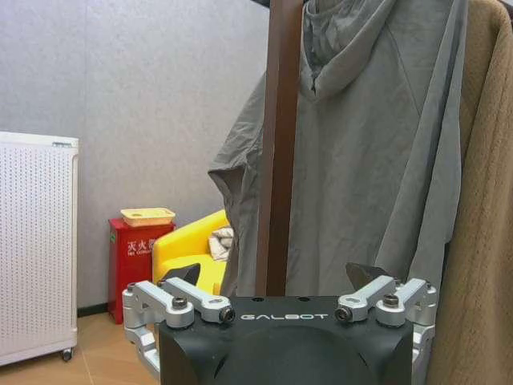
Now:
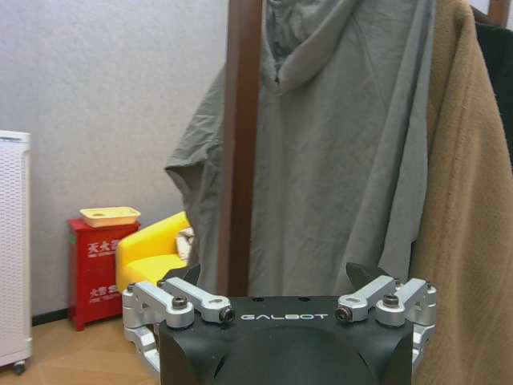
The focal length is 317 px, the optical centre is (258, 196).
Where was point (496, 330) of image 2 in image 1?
out of view
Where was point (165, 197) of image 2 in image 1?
[199, 199]
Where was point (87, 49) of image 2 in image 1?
[129, 59]
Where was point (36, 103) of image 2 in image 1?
[83, 110]
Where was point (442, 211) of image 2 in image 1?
[475, 213]
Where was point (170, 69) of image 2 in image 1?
[204, 75]
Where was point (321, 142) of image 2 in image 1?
[356, 146]
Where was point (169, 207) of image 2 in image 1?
[203, 208]
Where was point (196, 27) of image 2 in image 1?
[230, 34]
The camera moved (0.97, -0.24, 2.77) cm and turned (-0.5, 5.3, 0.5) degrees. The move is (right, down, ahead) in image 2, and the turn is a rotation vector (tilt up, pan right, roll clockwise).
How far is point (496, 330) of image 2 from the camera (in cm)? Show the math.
Match in image 1: out of view, so can't triangulate
Depth by eye ≈ 30.5 cm
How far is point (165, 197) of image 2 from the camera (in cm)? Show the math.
Match in image 1: (199, 199)
Lens distortion: small
With the camera's turn undone = (199, 199) rotated by (0.5, -5.3, -0.5) degrees = (168, 197)
Parallax in x = 168 - 165 = 3 px, too small to triangulate
Depth by eye ≈ 214.2 cm
